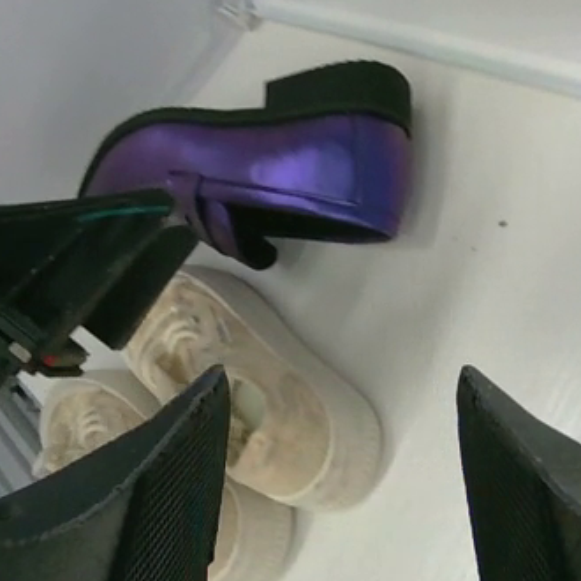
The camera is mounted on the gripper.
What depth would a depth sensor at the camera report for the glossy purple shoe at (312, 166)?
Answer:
About 41.9 cm
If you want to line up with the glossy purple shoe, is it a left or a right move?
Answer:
Left
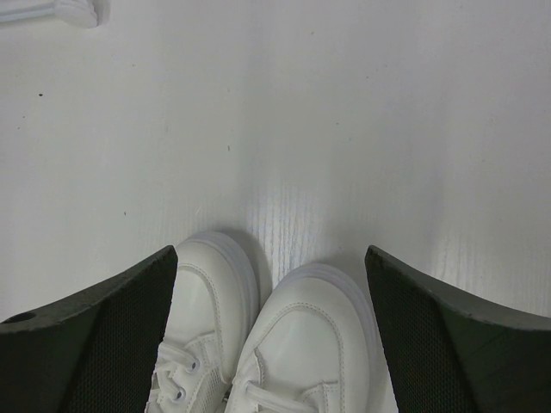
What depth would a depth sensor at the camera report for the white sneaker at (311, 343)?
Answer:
About 19.9 cm
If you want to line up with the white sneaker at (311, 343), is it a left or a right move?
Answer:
Right
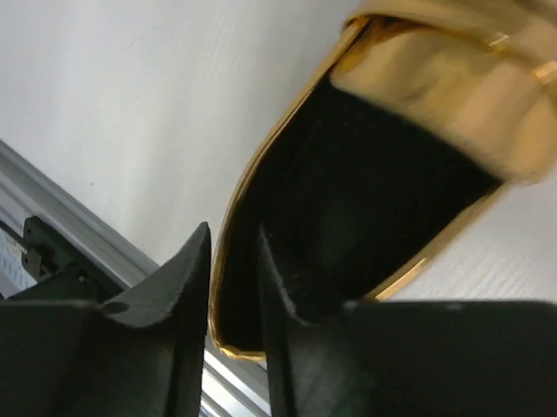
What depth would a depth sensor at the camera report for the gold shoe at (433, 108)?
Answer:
About 11.4 cm
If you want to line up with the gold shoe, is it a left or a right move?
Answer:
Right
